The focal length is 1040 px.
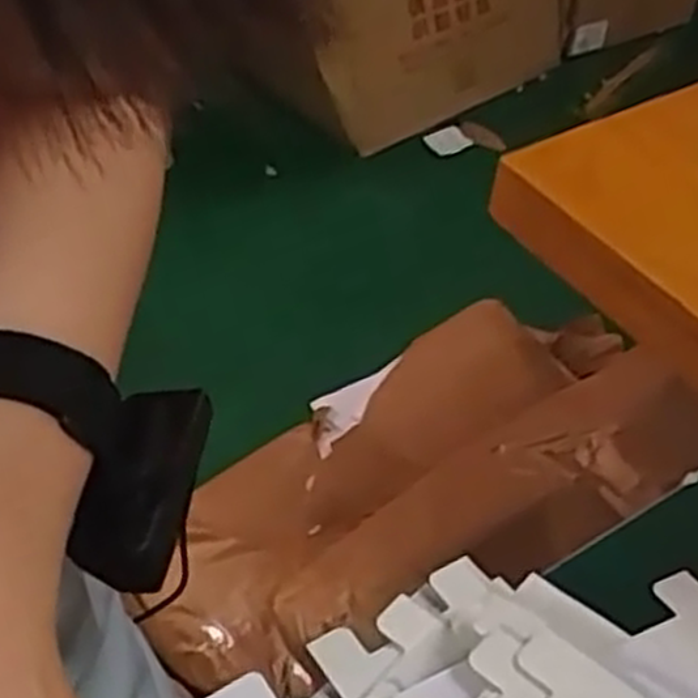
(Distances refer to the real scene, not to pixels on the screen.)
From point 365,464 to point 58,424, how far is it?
0.908 meters

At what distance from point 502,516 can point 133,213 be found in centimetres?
68.4

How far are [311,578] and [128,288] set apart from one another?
1.955ft

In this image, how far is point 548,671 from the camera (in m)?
0.300

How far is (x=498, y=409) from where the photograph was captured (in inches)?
48.39

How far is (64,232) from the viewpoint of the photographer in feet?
1.159

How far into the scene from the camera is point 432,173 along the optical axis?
203.5 centimetres

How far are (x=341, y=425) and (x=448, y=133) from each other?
0.903 metres

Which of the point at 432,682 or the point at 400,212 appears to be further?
the point at 400,212

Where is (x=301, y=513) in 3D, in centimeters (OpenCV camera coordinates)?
(-5.3, 18.2, 114.5)

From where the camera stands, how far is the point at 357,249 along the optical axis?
2.084 metres

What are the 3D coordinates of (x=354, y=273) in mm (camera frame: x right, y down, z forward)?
(12, -147, 2090)

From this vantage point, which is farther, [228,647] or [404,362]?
[404,362]

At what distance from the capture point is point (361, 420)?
4.212 feet

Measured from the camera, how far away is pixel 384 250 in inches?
81.71

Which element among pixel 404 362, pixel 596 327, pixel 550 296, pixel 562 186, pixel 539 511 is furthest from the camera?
pixel 550 296

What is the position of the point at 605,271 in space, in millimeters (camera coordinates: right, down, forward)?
(139, -41, 569)

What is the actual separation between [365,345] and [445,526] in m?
1.095

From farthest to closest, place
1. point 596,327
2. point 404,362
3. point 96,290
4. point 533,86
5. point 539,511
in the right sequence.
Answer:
point 533,86 → point 596,327 → point 404,362 → point 539,511 → point 96,290

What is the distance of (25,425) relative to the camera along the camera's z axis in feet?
0.993

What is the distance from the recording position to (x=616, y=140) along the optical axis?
62.8cm

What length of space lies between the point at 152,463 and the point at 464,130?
5.601 ft

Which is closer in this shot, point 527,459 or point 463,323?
point 527,459
